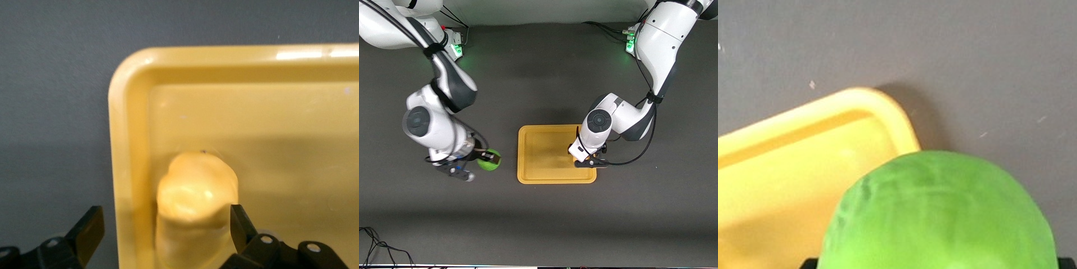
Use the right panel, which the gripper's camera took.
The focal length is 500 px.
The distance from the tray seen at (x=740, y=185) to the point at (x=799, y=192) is 2 in.
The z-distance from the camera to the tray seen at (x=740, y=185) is 17 in.
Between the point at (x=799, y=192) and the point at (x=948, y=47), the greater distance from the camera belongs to the point at (x=799, y=192).
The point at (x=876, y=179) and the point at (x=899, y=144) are 8 in apart.
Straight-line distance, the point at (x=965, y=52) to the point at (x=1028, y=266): 9 in.
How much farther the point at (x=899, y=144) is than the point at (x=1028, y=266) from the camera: 9 in.
